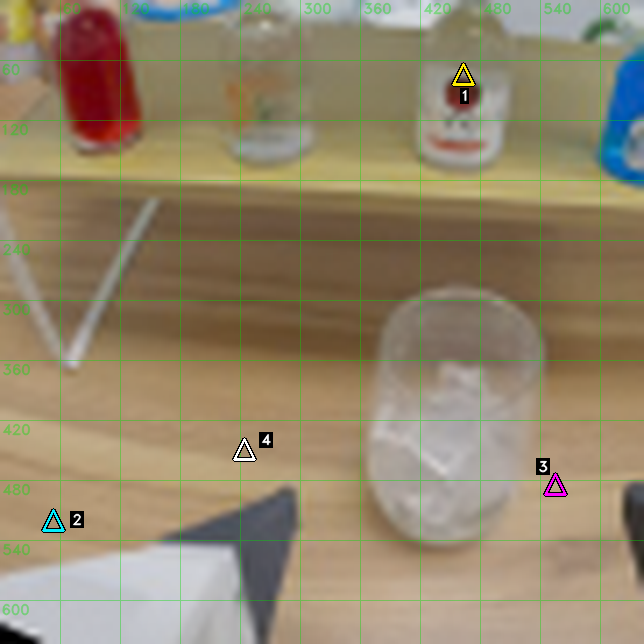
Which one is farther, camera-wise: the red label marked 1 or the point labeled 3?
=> point labeled 3
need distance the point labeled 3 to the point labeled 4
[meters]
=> 0.177
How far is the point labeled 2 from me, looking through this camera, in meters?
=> 0.323
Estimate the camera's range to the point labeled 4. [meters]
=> 0.355
